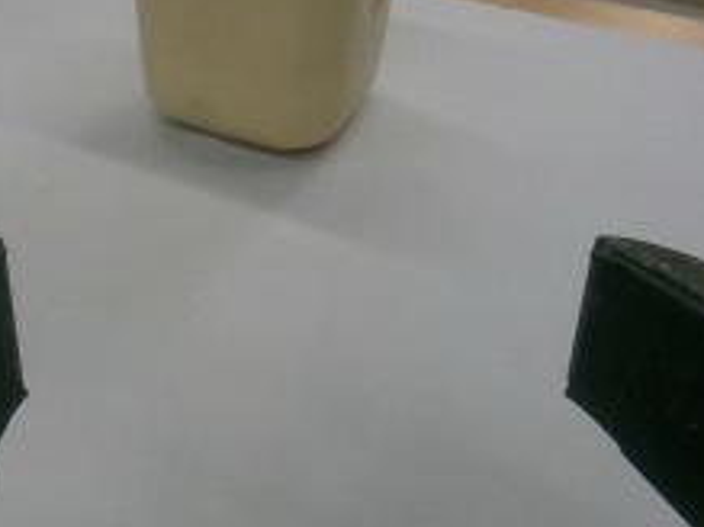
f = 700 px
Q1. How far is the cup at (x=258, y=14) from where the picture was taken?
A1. ~23.7 centimeters

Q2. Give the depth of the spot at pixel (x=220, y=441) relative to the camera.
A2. ~17.5 centimeters

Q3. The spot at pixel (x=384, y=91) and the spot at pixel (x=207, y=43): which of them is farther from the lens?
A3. The spot at pixel (x=384, y=91)

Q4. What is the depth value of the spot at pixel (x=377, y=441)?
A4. ~18.2 centimeters

